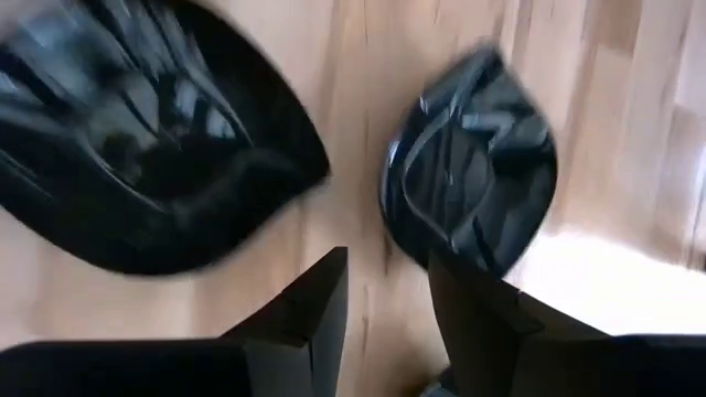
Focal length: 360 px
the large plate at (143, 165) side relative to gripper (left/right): left
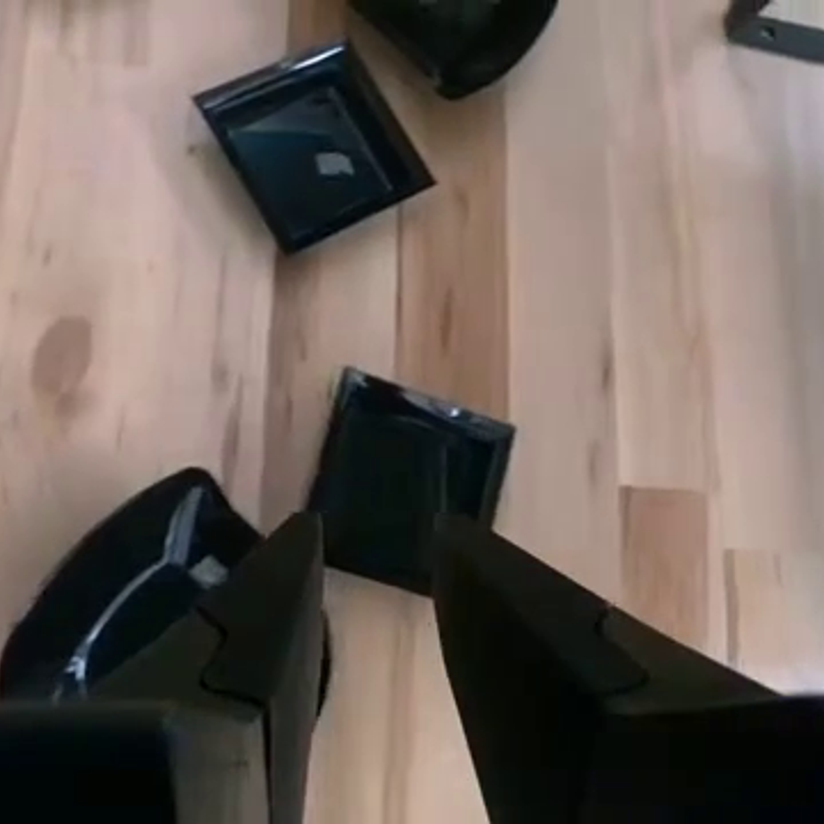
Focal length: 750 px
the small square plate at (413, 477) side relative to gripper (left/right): right
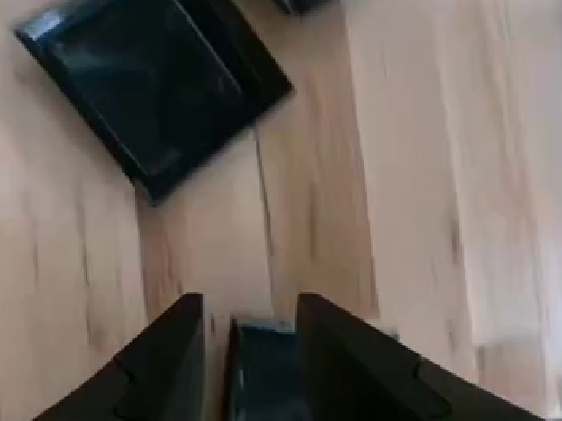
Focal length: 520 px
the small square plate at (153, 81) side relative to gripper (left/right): left
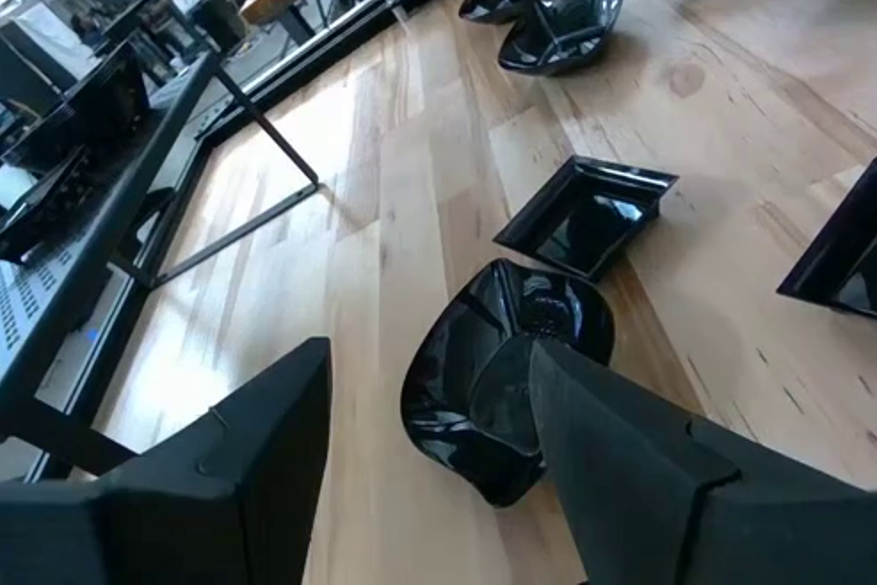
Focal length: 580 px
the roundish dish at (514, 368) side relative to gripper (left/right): right
